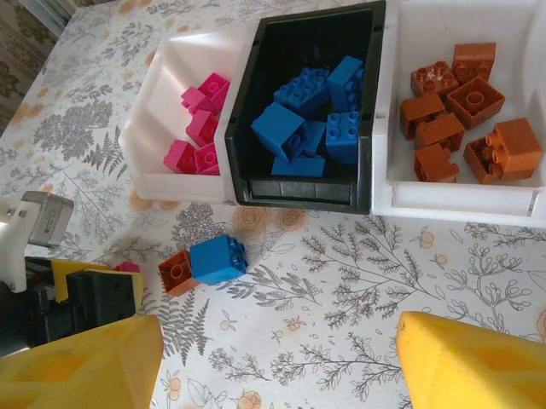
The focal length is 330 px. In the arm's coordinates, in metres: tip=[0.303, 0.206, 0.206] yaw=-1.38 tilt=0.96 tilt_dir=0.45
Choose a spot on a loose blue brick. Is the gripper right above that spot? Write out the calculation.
Loose blue brick: pixel (217, 258)
Where the gripper would land: (362, 356)
Gap right in the picture ≈ -0.111 m
Gap up in the picture ≈ 0.081 m
Picture right, in the arm's axes = (cos(yaw), sin(yaw)) = (cos(-1.38), sin(-1.38)) = (0.190, -0.982)
Picture up, in the arm's axes = (-sin(yaw), cos(yaw)) = (0.982, 0.190)
Move = gap right · picture right + gap up · picture up = -0.111 · (0.190, -0.982) + 0.081 · (0.982, 0.190) = (0.058, 0.124) m
New position = tip + move = (0.303, 0.206) + (0.058, 0.124) = (0.361, 0.330) m
Length of the move = √(0.058² + 0.124²) = 0.137 m
Lined up (within 0.02 m)? 0.137 ≥ 0.02, so no
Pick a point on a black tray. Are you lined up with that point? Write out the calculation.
Black tray: pixel (299, 192)
Where the gripper would land: (362, 356)
Gap right in the picture ≈ -0.032 m
Gap up in the picture ≈ 0.128 m
Picture right, in the arm's axes = (cos(yaw), sin(yaw)) = (cos(-1.38), sin(-1.38)) = (0.190, -0.982)
Picture up, in the arm's axes = (-sin(yaw), cos(yaw)) = (0.982, 0.190)
Move = gap right · picture right + gap up · picture up = -0.032 · (0.190, -0.982) + 0.128 · (0.982, 0.190) = (0.120, 0.056) m
New position = tip + move = (0.303, 0.206) + (0.120, 0.056) = (0.423, 0.262) m
Length of the move = √(0.120² + 0.056²) = 0.132 m
Lined up (within 0.02 m)? 0.132 ≥ 0.02, so no
